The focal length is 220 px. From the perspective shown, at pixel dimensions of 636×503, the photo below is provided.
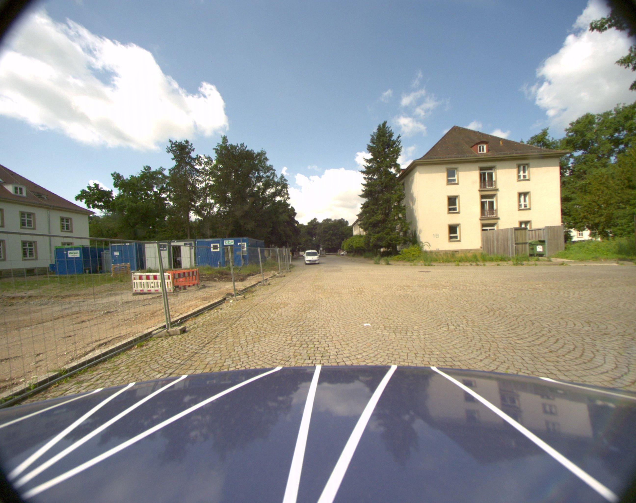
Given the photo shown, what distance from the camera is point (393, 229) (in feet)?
90.5

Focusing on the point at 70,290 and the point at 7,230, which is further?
the point at 7,230

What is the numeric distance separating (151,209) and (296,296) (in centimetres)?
5621

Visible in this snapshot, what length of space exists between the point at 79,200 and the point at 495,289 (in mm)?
77714

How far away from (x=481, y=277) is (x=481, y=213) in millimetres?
21132

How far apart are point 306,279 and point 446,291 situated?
7773 millimetres

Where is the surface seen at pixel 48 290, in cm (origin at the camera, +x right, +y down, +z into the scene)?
(-1708, 233, 1412)

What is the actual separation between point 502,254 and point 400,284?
1349 cm

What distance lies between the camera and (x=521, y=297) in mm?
6901

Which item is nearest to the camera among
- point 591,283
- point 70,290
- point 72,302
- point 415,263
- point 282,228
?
point 591,283

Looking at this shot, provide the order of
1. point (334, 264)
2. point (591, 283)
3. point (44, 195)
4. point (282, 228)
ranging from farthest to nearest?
1. point (282, 228)
2. point (44, 195)
3. point (334, 264)
4. point (591, 283)

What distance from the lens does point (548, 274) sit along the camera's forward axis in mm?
10880

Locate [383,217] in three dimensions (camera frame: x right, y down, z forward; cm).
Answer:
(790, -445, 2760)

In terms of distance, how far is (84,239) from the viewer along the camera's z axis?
35321 mm

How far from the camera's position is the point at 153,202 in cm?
5060

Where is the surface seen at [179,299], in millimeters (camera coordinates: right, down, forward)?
(-6504, 2124, 10426)

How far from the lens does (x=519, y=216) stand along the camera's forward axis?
27130mm

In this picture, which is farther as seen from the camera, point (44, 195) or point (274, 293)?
point (44, 195)

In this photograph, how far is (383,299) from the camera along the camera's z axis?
712 cm

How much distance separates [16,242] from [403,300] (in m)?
45.1

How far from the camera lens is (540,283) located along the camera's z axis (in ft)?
29.2

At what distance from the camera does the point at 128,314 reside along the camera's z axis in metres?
8.23

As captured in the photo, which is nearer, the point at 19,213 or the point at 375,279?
the point at 375,279
